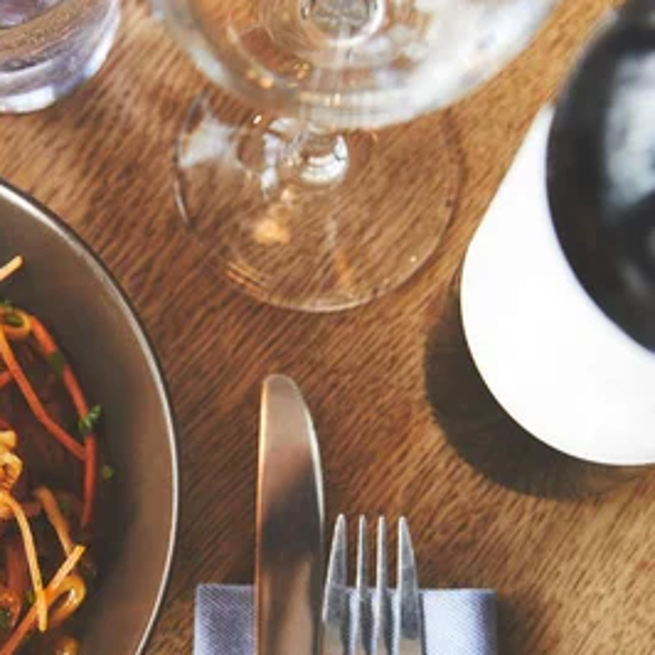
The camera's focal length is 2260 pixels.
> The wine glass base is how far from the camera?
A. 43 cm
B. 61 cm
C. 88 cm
B
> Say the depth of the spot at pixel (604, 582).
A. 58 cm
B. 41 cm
A
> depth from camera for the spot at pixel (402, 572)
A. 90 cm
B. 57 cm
B
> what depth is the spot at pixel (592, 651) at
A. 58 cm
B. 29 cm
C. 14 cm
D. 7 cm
A
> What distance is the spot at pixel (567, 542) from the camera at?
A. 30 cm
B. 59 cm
B
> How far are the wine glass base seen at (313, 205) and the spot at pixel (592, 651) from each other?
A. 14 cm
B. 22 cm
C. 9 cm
A
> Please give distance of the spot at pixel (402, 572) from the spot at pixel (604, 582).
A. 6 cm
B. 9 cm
A
